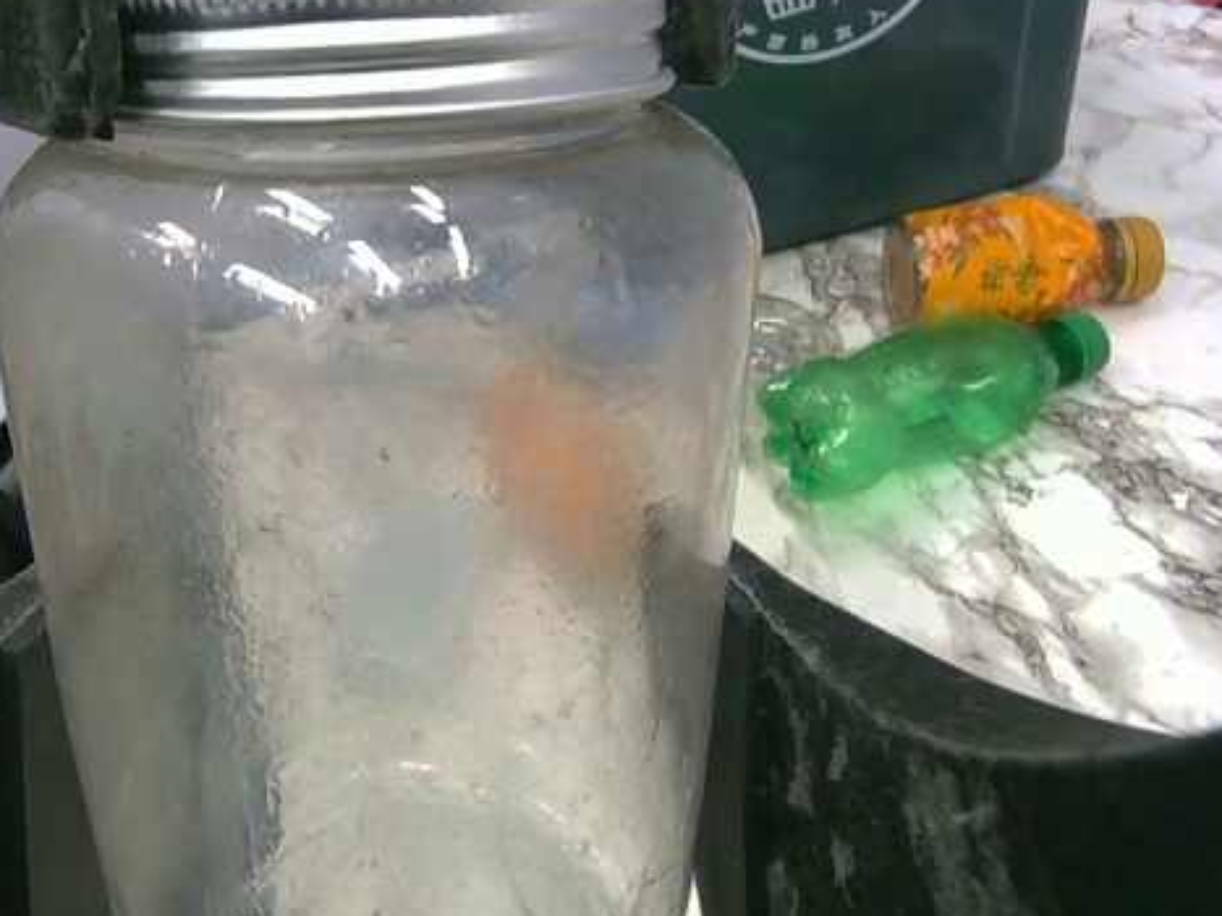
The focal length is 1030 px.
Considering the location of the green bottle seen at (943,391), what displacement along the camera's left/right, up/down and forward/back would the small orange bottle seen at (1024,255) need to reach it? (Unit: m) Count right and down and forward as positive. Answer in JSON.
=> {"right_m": -0.06, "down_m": 0.06, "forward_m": -0.04}
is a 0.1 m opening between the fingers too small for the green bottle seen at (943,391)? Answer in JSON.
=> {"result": false}
